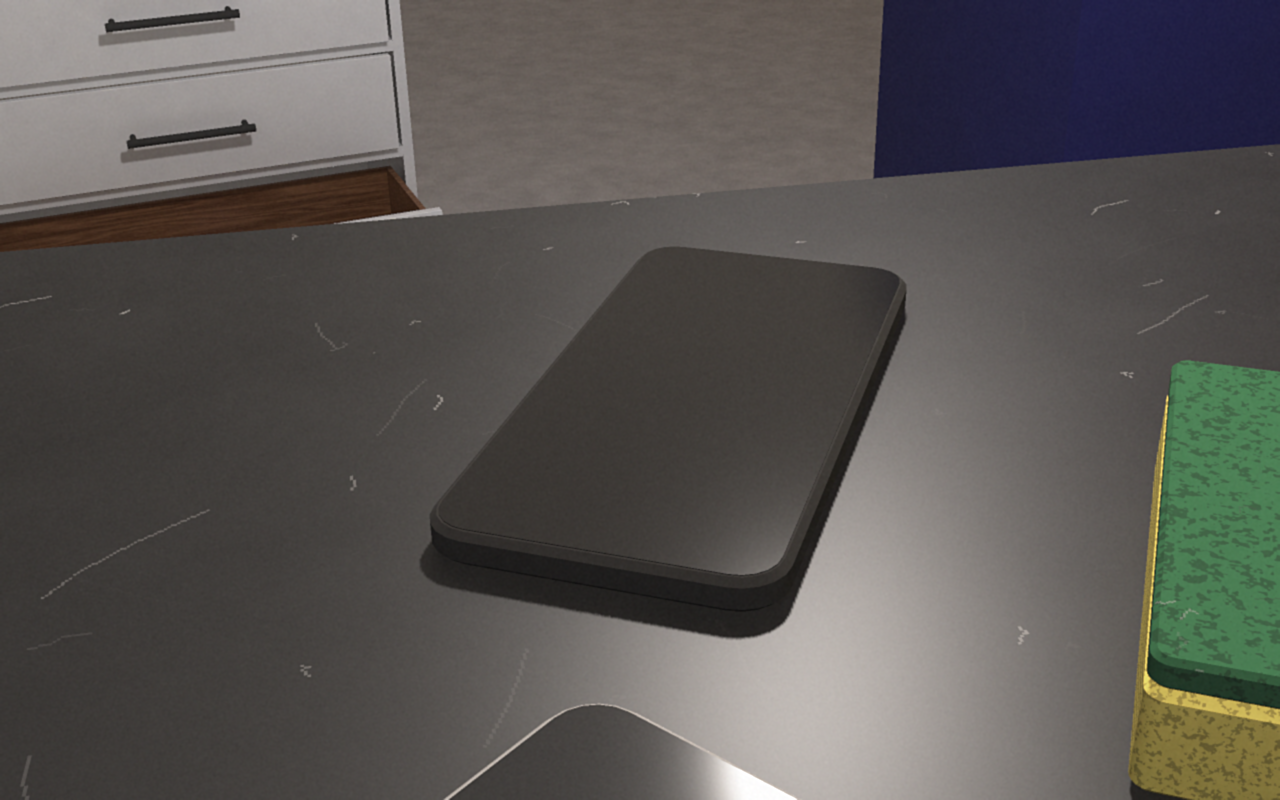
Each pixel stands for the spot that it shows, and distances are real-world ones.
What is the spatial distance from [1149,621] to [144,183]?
1.920 meters

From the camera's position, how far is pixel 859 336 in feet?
1.231

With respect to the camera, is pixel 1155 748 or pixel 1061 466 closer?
pixel 1155 748

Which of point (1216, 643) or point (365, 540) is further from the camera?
point (365, 540)

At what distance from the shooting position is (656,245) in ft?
1.483

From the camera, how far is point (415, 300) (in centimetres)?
42.0

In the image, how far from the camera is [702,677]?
271mm

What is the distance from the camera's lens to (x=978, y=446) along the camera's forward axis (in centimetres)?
34.2

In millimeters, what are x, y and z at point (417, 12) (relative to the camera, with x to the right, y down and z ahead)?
(-610, -1062, 4114)

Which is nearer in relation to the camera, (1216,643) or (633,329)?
(1216,643)

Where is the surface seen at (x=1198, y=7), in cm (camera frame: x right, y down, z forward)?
(55.3, -38.8, 148.5)

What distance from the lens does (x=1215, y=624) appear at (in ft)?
0.776

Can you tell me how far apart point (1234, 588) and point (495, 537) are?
137mm

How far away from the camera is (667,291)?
0.402 metres

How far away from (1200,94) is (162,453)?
1404 millimetres

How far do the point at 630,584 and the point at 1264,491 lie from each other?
0.118 m

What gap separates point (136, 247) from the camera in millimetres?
458
